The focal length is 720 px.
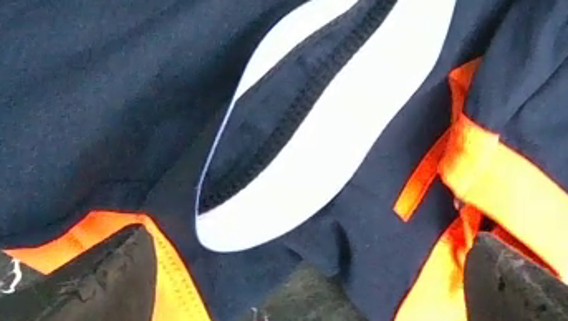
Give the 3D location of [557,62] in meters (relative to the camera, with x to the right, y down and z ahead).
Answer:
(0.076, -0.027, 0.195)

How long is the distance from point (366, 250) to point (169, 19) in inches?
3.68

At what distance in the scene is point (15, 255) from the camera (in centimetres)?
19.9

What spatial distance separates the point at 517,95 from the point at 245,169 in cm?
7.8

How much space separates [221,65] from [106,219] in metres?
0.053

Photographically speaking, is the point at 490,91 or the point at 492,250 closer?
the point at 492,250

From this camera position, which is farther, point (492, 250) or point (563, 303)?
point (492, 250)

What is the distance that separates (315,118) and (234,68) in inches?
1.01

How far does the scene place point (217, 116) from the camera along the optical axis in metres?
0.193

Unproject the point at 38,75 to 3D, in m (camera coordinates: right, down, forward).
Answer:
(-0.060, -0.021, 0.178)

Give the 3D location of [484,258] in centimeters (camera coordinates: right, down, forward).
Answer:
(3.6, 1.8, 12.7)

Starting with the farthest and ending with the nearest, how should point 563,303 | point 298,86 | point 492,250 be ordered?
point 298,86 > point 492,250 > point 563,303

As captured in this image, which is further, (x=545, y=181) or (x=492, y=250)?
(x=545, y=181)

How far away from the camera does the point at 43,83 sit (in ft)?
0.586

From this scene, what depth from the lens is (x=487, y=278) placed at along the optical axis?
12.5cm

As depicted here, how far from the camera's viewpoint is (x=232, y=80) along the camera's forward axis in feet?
0.638

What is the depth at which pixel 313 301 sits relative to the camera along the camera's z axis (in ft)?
0.802

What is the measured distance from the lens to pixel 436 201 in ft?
0.765

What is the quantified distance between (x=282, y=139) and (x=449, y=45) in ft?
0.198

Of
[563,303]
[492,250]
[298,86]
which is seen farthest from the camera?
[298,86]

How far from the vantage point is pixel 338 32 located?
0.193 metres

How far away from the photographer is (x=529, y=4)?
0.649 feet

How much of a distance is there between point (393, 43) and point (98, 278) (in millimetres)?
109
